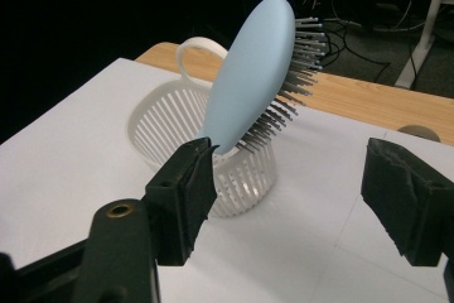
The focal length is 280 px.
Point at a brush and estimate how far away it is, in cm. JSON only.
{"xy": [270, 66], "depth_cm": 13.9}
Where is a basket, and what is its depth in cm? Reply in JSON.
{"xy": [165, 119], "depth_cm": 29.4}
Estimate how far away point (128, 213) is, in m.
0.066
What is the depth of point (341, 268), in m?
0.228
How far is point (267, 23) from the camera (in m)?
0.148
